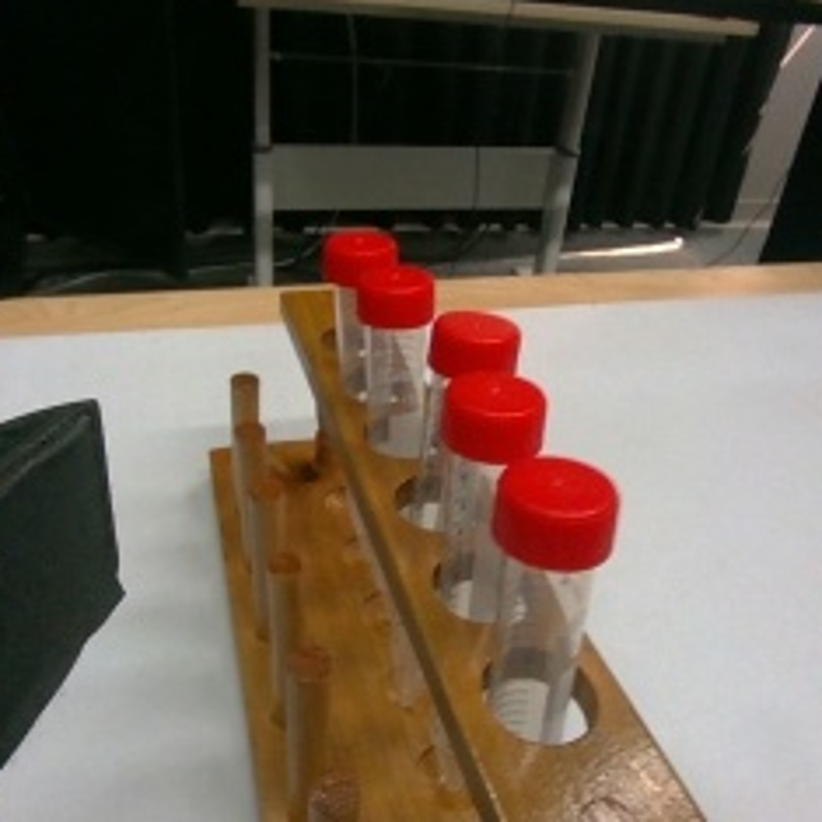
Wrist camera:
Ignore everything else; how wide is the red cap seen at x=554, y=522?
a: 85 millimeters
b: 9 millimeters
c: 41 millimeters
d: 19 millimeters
d
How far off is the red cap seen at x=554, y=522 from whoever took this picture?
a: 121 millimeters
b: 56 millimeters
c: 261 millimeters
a
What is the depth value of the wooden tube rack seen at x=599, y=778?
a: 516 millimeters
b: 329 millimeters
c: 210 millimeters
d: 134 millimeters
d
